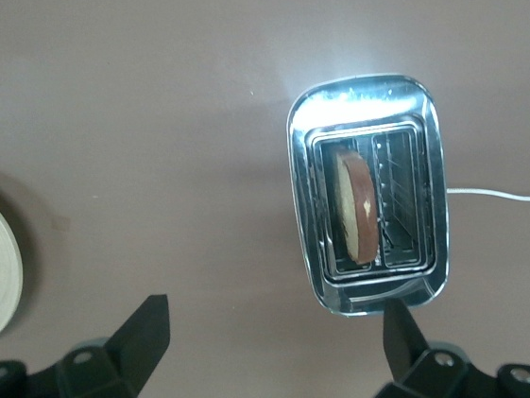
Looking at the image, how far left or right of the fingertips is the toaster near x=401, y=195? Spell it out. Right by thirteen centimetres
What's the depth to the toaster? Spell it out. Forty-four centimetres
